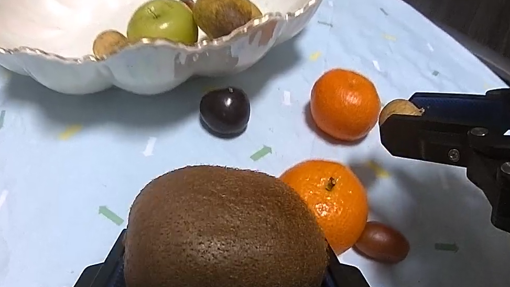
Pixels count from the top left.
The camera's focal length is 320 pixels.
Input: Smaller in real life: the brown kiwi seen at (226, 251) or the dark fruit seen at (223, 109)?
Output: dark fruit
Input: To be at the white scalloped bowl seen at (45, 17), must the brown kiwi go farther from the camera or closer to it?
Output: farther
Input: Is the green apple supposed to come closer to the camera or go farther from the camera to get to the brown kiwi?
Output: closer
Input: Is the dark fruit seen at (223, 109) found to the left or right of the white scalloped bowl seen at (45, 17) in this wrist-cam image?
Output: right
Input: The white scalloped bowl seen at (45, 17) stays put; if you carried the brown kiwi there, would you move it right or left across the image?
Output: left
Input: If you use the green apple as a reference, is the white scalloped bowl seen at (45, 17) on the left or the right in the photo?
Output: left
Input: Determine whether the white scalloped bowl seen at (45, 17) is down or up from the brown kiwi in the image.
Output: up
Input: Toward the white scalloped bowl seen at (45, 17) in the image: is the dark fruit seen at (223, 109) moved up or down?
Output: up
